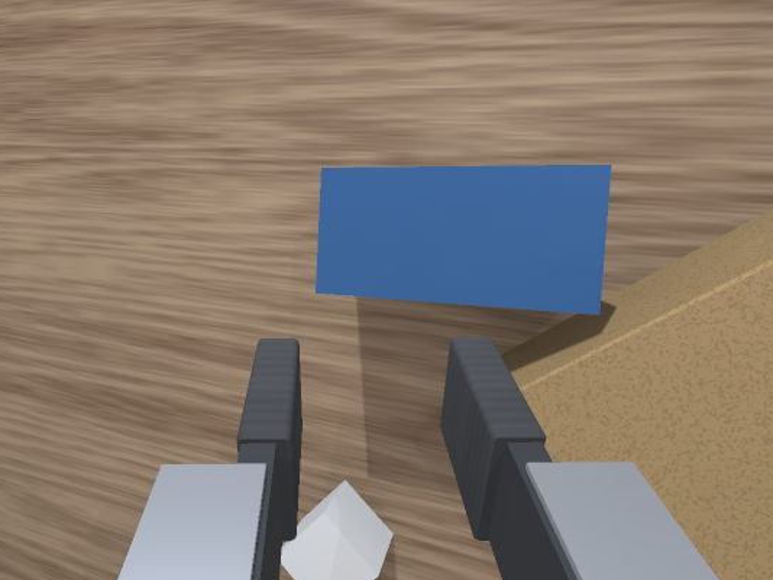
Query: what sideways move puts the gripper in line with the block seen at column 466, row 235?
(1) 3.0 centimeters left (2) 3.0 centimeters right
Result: 2
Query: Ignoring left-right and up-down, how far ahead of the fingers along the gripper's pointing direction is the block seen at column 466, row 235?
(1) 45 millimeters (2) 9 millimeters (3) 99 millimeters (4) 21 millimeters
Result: 1
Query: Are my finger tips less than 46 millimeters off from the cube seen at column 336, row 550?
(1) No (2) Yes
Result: 1
